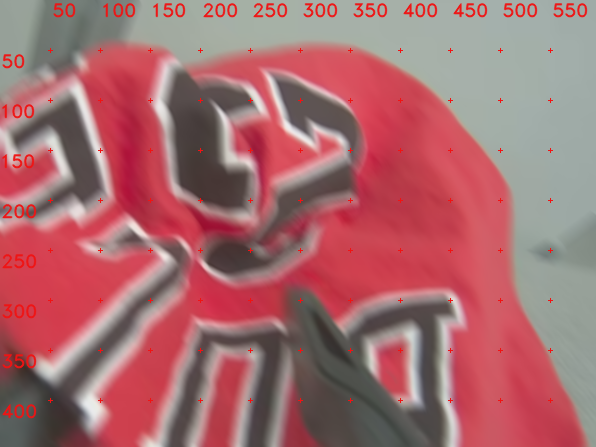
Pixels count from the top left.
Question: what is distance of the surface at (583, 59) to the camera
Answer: 69.9 centimeters

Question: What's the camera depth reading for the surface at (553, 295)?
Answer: 34.9 centimeters

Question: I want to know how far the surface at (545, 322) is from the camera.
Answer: 31.2 centimeters

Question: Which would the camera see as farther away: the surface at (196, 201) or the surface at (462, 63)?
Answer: the surface at (462, 63)

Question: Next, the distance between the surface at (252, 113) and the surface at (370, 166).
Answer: 4.1 centimeters

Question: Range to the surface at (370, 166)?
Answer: 15.0 centimeters

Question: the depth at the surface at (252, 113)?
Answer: 12.6 centimeters

